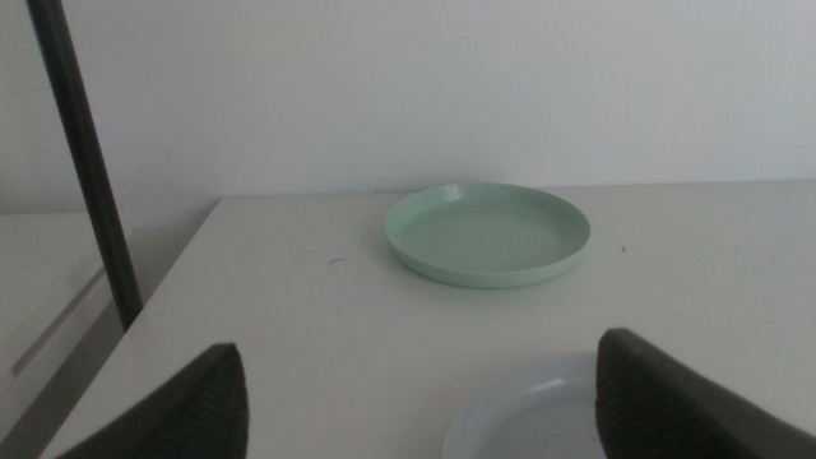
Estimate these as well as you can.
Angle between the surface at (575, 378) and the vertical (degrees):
52 degrees
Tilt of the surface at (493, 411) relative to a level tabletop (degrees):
28 degrees
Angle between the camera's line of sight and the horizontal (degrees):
26 degrees
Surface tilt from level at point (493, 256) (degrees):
1 degree
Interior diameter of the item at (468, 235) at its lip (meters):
0.18 m
